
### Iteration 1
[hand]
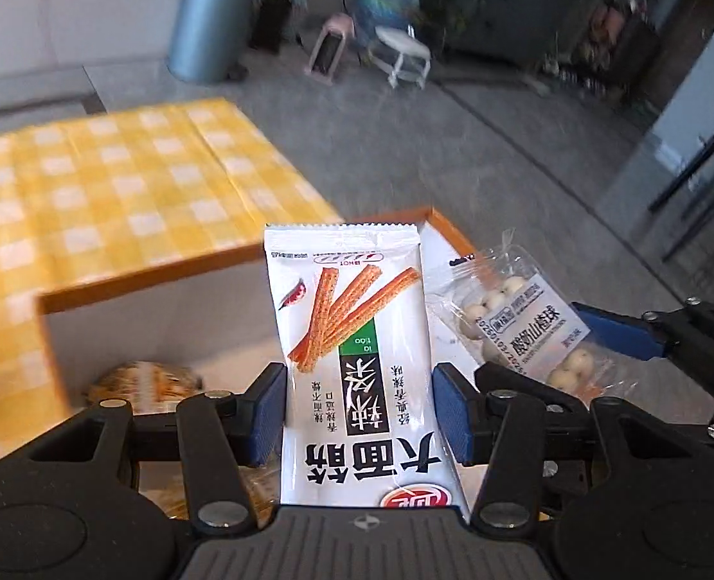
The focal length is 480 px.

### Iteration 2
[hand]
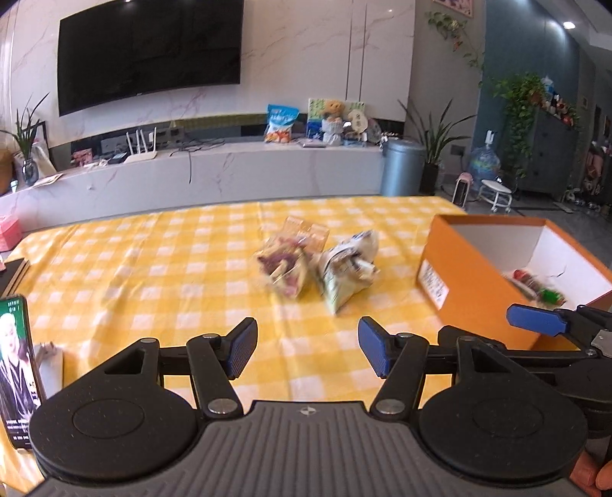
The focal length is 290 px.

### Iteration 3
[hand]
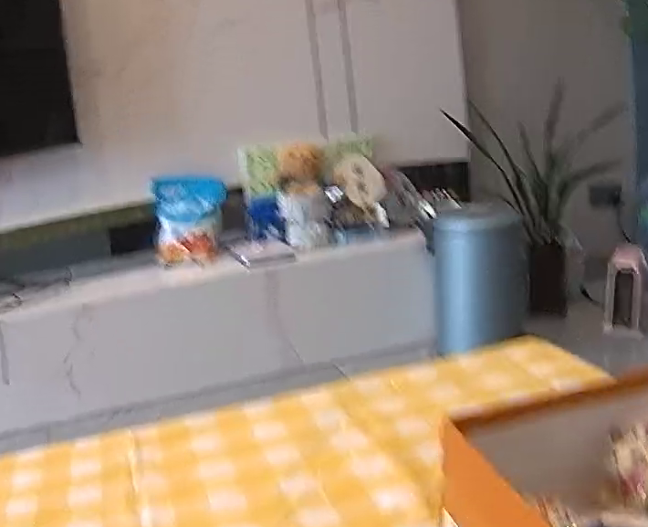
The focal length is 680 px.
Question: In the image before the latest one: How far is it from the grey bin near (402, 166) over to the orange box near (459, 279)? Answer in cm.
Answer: 141.5 cm

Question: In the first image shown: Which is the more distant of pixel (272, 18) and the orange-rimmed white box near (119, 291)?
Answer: Pixel (272, 18)

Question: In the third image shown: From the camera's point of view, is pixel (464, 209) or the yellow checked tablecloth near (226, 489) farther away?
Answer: Pixel (464, 209)

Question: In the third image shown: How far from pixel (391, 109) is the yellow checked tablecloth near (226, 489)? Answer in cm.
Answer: 163.2 cm

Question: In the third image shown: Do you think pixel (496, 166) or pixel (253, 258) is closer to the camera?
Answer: Pixel (253, 258)

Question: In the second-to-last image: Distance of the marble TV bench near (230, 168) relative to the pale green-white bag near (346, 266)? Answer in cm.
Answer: 136.1 cm

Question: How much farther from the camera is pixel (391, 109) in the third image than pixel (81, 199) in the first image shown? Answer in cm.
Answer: 164.1 cm

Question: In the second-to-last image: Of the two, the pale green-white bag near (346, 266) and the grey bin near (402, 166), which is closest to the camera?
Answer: The pale green-white bag

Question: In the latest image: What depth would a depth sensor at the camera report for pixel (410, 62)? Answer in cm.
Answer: 200.5 cm

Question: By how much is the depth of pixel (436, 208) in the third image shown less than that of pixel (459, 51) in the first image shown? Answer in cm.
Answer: 35.6 cm

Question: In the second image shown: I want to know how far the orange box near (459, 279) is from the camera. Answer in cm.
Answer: 29.6 cm

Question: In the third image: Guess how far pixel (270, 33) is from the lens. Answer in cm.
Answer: 185.6 cm

